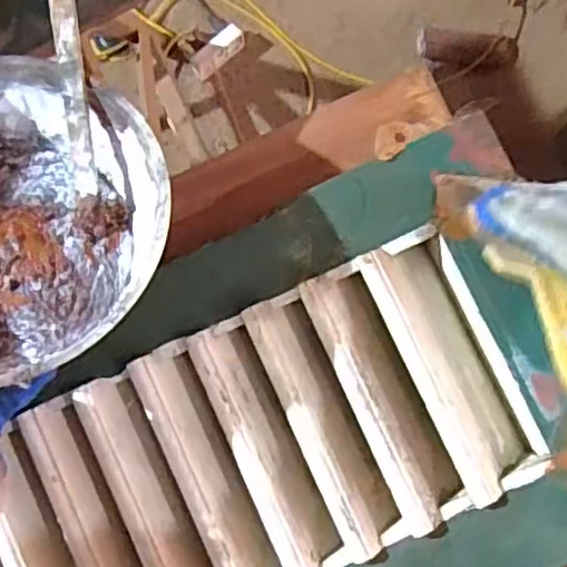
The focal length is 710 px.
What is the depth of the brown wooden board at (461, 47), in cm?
130.0
